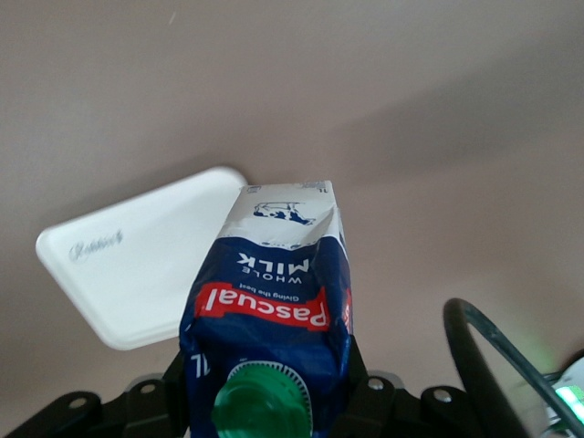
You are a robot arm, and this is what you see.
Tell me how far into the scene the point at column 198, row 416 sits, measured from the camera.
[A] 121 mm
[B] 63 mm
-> [A]
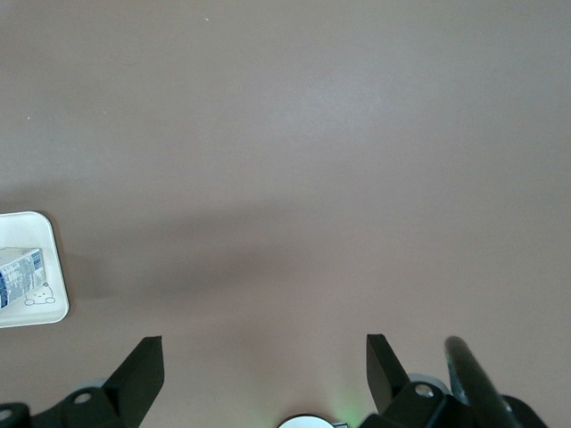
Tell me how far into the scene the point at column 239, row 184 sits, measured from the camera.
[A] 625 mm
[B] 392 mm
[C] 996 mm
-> [A]
